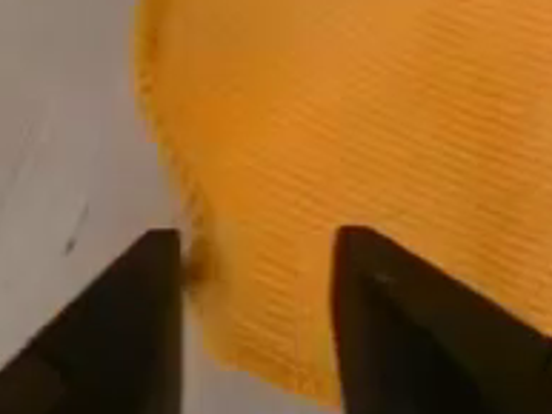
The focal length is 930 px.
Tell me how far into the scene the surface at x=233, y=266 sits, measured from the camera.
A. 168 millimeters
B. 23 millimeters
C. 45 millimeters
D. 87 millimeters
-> A.
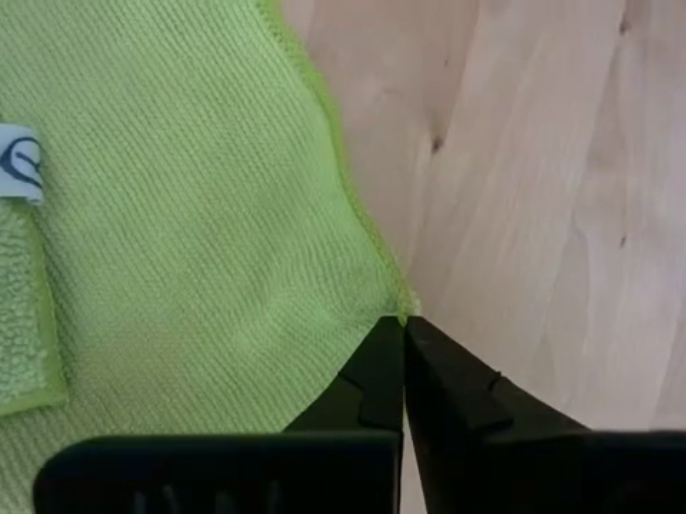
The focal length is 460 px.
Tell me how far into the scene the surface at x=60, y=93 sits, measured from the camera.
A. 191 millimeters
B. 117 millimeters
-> B.
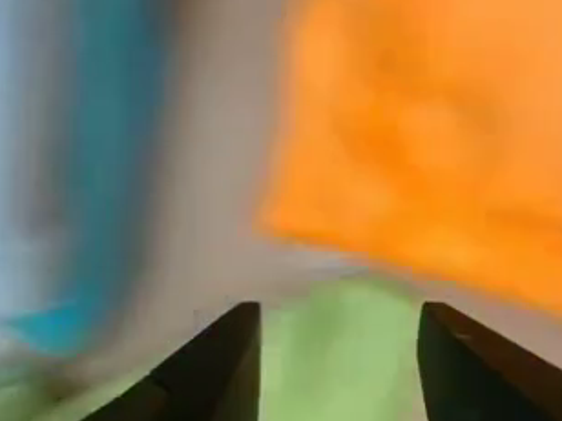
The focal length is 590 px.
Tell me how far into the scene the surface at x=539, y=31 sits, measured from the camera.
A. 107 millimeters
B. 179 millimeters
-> B.
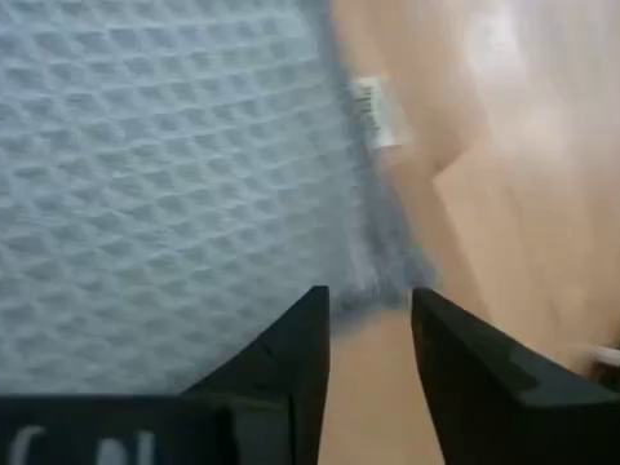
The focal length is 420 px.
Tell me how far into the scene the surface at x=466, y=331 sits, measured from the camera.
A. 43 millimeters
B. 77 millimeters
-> B.
